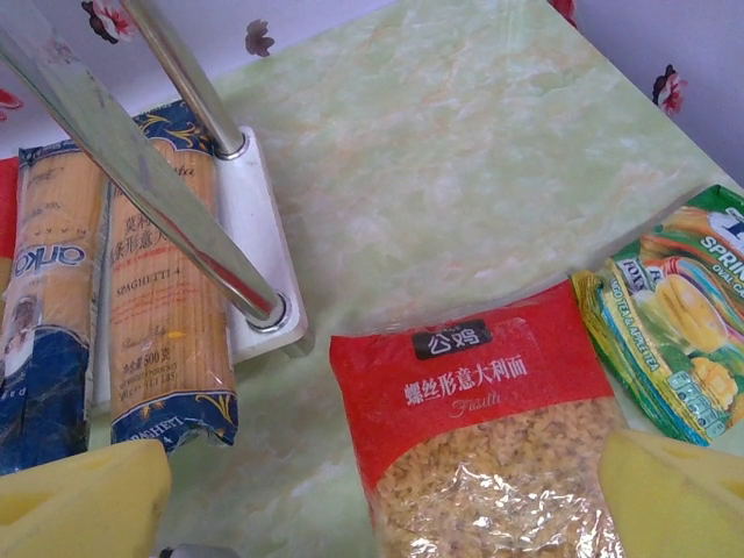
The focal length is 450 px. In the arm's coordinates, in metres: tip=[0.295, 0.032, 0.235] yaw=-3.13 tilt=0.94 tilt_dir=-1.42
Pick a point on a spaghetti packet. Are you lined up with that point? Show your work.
Spaghetti packet: at (169, 351)
Going straight down, the gripper lands at: (450, 497)
Offset right in the picture ≈ -0.148 m
Offset up in the picture ≈ 0.077 m
Picture right, in the arm's axes = (cos(yaw), sin(yaw)) = (cos(-3.13), sin(-3.13)) = (-1.000, -0.012)
Picture up, in the arm's axes = (-sin(yaw), cos(yaw)) = (0.012, -1.000)
Move = offset right × picture right + offset up × picture up = -0.148 × (-1.000, -0.012) + 0.077 × (0.012, -1.000) = (0.149, -0.075) m
Target = tip + move = (0.295, 0.032) + (0.149, -0.075) = (0.444, -0.043) m
Length of the move = √(0.149² + (-0.075)²) = 0.167 m
Lined up (within 0.02 m)? 0.167 ≥ 0.02, so no
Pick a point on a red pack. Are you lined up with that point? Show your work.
Red pack: at (481, 413)
Going straight down, the gripper lands at: (450, 497)
Offset right in the picture ≈ 0.024 m
Offset up in the picture ≈ 0.044 m
Picture right, in the arm's axes = (cos(yaw), sin(yaw)) = (cos(-3.13), sin(-3.13)) = (-1.000, -0.012)
Picture up, in the arm's axes = (-sin(yaw), cos(yaw)) = (0.012, -1.000)
Move = offset right × picture right + offset up × picture up = 0.024 × (-1.000, -0.012) + 0.044 × (0.012, -1.000) = (-0.023, -0.044) m
Target = tip + move = (0.295, 0.032) + (-0.023, -0.044) = (0.272, -0.012) m
Length of the move = √((-0.023)² + (-0.044)²) = 0.050 m
Lined up (within 0.02 m)? 0.050 ≥ 0.02, so no
